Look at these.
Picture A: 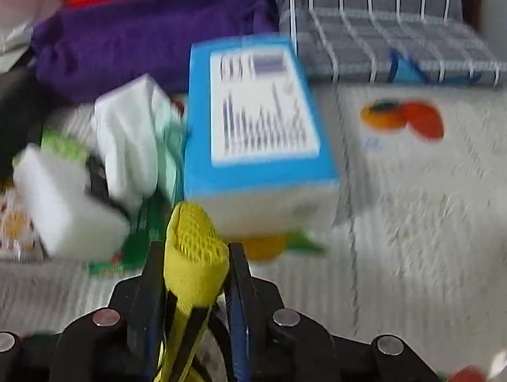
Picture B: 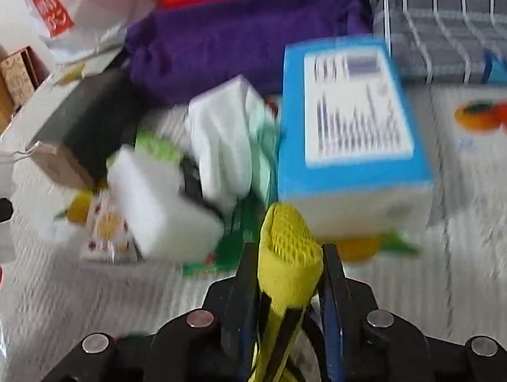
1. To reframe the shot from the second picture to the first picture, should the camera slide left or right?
Right
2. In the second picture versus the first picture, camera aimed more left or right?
Left
